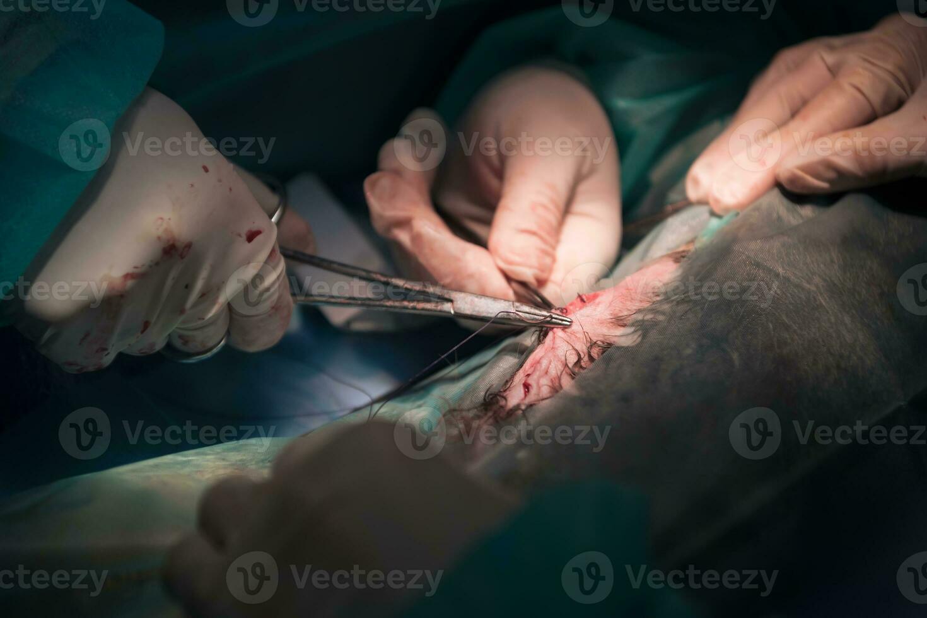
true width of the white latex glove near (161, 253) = 10.5 centimetres
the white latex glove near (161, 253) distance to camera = 31.5 centimetres
